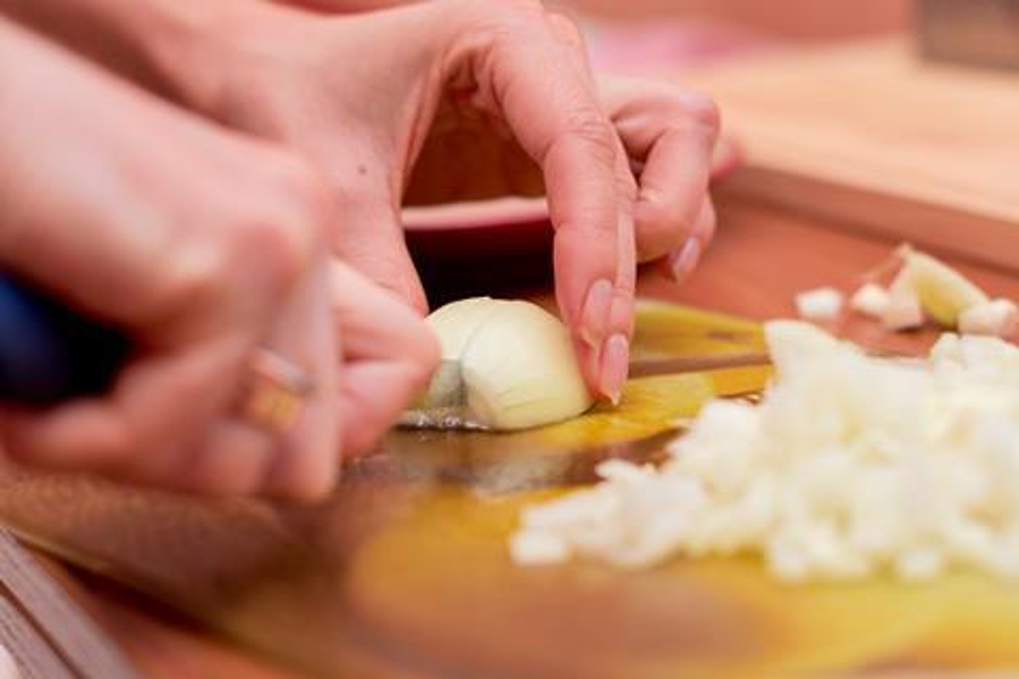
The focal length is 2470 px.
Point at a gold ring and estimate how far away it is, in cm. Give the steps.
Location: (274, 391)
Edge pixels: (270, 351), (279, 431)
Size in pixels = sqrt((279 - 270)**2 + (431 - 351)**2) = 81 px
Physical size ~ 1.7 cm
Distance from the camera = focal length * physical size / size in pixels = 2470 * 1.7 / 81 = 51.8 cm
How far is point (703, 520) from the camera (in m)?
0.557
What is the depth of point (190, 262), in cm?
49.3
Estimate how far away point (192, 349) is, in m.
0.502
